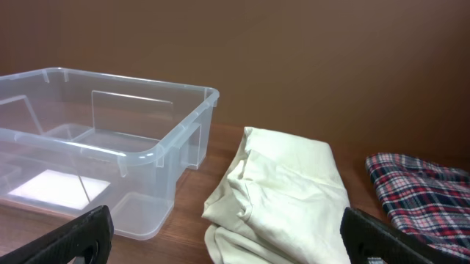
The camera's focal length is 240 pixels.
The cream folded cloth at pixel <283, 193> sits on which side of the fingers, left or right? Right, judging by the image.
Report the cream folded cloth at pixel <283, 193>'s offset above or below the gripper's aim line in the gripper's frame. It's 12.2 centimetres down.
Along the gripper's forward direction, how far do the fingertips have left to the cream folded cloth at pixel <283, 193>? Looks like 16.5 centimetres.
